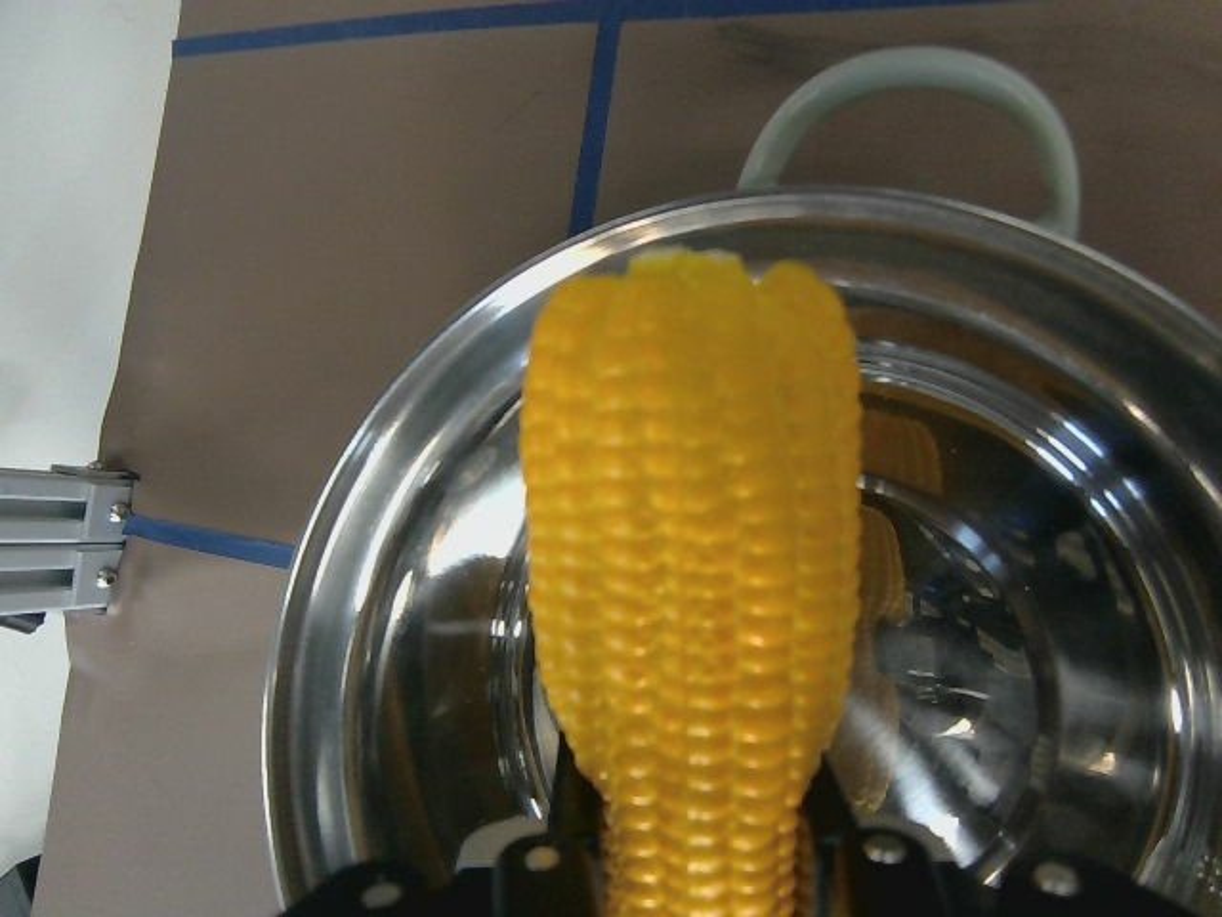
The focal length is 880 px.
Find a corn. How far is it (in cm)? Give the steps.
Position in the image: (694, 415)
Opposite edges: (531, 584), (856, 584)
Size in the image = 856 - 531 = 325 px
True size ≈ 4.7 cm
Depth = focal length × true size / size in the image = 880 × 4.7 / 325 = 12.7 cm
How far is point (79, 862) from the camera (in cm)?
42.1
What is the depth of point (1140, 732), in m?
0.222
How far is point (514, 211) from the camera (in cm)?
36.2
